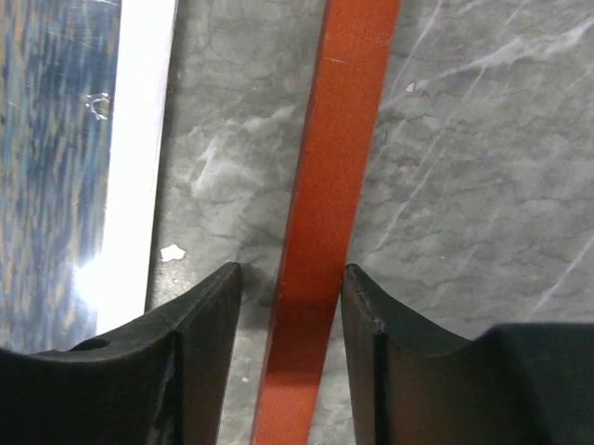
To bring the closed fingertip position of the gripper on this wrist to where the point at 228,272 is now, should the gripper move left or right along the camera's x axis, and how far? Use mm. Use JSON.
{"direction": "left", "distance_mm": 20}

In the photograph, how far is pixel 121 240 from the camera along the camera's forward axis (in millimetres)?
145

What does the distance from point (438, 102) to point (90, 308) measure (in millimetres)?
148

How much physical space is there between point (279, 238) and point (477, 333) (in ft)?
0.30

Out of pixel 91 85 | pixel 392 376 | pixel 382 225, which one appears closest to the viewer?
pixel 392 376

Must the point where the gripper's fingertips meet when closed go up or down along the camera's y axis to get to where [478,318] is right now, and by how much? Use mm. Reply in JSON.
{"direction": "down", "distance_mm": 22}

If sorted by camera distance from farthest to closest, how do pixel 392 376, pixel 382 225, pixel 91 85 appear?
1. pixel 382 225
2. pixel 91 85
3. pixel 392 376

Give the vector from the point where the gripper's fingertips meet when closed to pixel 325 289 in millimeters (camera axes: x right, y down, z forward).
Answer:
(12, 5, -9)

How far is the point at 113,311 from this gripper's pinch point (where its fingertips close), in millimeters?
68

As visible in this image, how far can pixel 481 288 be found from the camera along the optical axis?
0.532ft

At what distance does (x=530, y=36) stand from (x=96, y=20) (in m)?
0.15

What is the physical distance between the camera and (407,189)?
5.92 inches

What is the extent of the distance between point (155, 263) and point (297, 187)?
0.207ft

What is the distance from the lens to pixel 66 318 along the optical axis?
0.495 ft

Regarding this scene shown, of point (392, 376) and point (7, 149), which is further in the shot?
point (7, 149)

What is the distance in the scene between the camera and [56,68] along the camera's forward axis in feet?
0.43

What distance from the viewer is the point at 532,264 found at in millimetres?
161

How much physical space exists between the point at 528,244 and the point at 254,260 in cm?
10.9

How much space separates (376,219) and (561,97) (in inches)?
3.22

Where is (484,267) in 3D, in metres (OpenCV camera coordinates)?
(0.075, 0.018, 0.160)

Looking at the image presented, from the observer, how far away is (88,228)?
144 mm

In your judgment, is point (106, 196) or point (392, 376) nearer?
point (392, 376)

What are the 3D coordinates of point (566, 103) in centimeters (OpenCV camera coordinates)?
(10.0, -4.4, 14.6)

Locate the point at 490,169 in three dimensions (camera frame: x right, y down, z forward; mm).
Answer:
(73, -20, 150)

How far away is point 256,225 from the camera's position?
0.493 ft

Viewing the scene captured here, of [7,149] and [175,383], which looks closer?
[175,383]

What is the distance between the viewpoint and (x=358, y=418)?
0.348 feet
